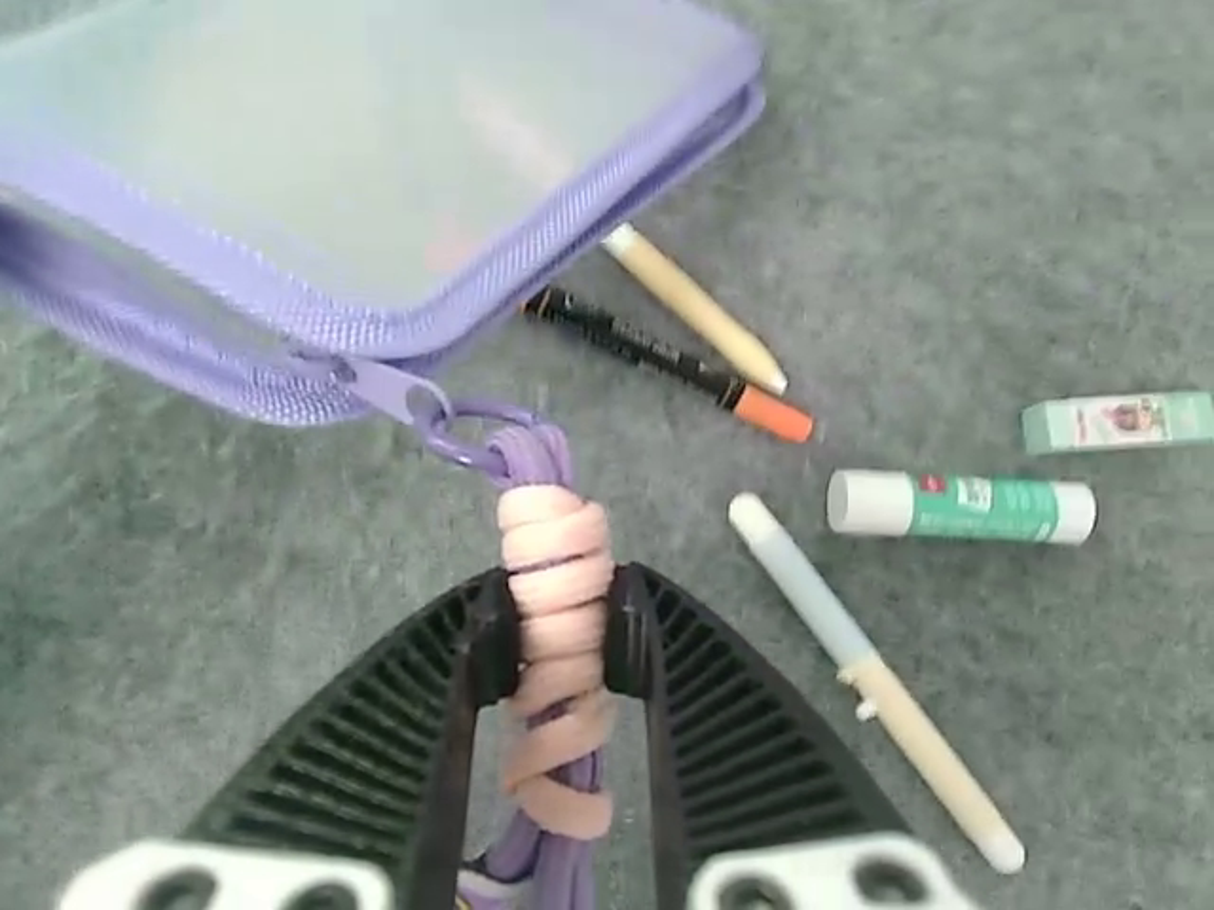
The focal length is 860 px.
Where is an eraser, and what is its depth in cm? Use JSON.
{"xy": [1120, 419], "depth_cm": 27.4}
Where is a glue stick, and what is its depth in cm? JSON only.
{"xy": [958, 505], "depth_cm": 26.1}
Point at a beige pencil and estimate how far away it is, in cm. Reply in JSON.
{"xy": [693, 309], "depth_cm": 27.6}
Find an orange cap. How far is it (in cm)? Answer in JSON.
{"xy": [774, 414], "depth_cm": 27.3}
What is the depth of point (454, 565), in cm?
26.7
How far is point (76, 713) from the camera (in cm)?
25.4
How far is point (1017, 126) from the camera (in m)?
0.30
